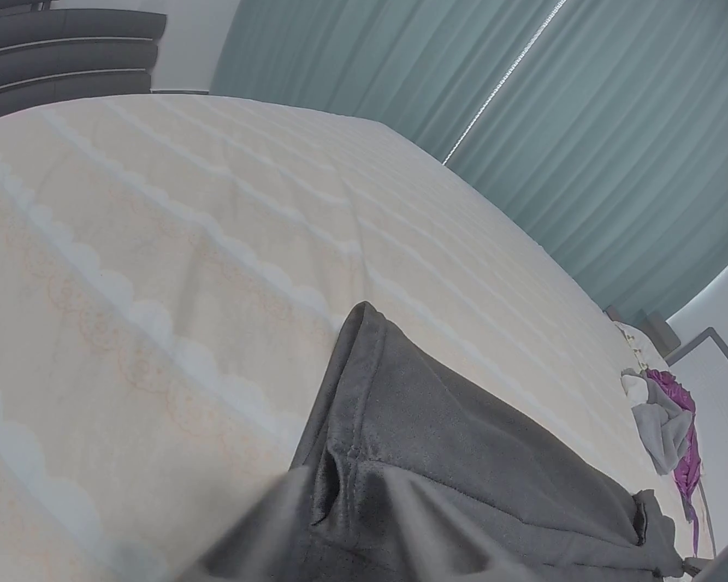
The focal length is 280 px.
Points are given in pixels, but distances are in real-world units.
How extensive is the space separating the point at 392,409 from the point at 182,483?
0.10m

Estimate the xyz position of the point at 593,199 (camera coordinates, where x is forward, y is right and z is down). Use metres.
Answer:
(1.256, 1.213, -0.523)

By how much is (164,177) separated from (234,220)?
0.08m

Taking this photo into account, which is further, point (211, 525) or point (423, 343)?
point (423, 343)

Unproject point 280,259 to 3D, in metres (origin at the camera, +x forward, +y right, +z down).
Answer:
(0.189, -0.056, -0.022)

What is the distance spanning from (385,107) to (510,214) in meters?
0.88

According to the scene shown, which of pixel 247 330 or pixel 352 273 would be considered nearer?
pixel 247 330

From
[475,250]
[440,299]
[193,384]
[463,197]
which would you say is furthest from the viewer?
[463,197]

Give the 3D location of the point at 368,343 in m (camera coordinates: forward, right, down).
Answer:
(0.154, 0.002, 0.029)

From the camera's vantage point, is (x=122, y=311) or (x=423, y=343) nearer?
(x=122, y=311)

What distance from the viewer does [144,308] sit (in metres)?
0.11

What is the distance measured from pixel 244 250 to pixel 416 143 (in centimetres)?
152.8

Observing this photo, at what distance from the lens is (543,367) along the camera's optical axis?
297 mm

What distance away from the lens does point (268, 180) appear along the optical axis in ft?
0.87

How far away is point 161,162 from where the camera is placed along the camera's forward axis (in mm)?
202

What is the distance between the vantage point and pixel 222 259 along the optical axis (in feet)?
0.53

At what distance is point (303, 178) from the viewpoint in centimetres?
30.7

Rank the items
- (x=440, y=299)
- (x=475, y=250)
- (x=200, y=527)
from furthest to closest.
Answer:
(x=475, y=250), (x=440, y=299), (x=200, y=527)

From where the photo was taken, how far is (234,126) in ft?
1.10

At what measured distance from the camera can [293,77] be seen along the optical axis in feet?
4.95

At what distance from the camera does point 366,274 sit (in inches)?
8.90

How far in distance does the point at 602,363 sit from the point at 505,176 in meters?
1.17

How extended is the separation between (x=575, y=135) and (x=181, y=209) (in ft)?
5.62
